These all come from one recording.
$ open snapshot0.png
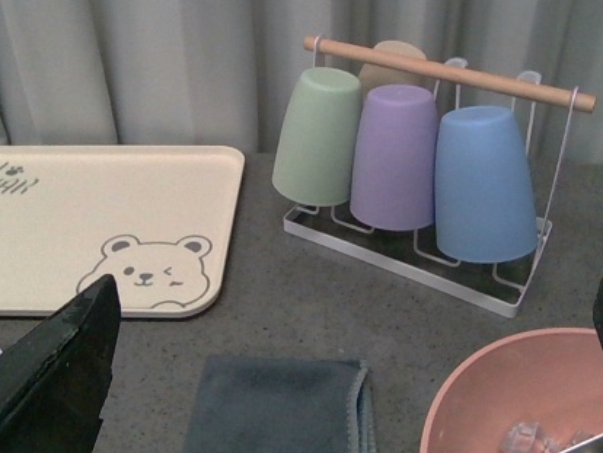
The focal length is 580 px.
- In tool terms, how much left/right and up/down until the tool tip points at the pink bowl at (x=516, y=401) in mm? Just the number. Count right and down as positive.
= (121, 225)
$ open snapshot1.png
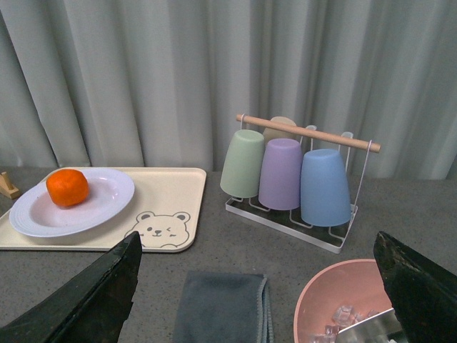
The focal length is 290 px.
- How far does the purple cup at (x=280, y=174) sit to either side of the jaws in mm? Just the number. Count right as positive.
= 74
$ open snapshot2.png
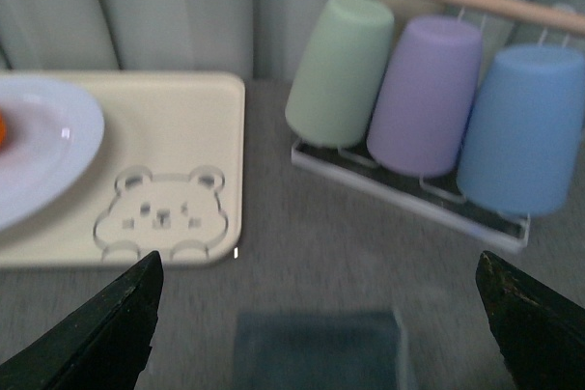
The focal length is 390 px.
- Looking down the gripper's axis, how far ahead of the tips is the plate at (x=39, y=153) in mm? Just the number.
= 277
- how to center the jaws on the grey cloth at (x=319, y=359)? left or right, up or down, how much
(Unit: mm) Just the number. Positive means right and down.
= (18, 164)
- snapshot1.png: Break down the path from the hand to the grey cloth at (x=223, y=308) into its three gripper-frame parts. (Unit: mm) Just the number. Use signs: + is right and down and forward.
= (-16, 272, 161)
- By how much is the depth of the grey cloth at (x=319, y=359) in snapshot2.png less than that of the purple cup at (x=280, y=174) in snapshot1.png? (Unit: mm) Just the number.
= 204
